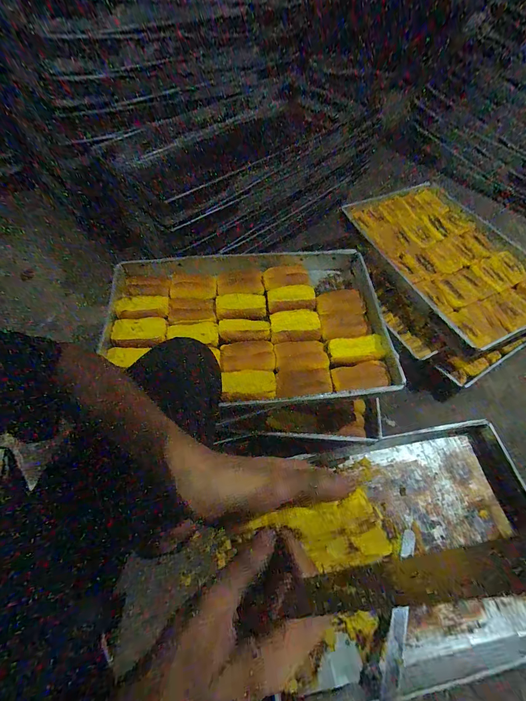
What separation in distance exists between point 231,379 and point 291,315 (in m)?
0.204

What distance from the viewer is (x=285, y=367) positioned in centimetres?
64.7

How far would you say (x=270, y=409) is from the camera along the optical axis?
591 millimetres

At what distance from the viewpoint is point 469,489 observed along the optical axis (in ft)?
2.293

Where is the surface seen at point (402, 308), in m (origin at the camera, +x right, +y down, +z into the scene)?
(0.393, -0.119, 0.864)

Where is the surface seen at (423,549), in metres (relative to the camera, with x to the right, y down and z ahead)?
(0.339, 0.421, 0.649)

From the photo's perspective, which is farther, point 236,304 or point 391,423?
point 391,423

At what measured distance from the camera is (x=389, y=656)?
0.550 meters

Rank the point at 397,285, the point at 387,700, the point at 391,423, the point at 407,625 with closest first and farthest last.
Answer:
the point at 387,700 < the point at 407,625 < the point at 391,423 < the point at 397,285

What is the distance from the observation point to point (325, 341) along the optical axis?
2.216ft

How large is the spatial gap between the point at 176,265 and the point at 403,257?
2.178 ft

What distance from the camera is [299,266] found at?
778 mm

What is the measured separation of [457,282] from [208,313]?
0.709 m

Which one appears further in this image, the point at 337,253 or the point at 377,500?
the point at 337,253

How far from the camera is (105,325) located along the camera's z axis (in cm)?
65.5

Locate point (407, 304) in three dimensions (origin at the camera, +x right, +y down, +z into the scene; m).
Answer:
(0.407, -0.130, 0.866)

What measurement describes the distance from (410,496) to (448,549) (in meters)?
0.119

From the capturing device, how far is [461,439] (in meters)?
0.749

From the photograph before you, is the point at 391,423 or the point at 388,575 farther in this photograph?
the point at 391,423

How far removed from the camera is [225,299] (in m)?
0.704

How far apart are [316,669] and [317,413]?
17.87 inches

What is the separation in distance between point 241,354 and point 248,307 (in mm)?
119

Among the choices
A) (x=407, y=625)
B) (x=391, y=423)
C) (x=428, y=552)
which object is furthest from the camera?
(x=391, y=423)
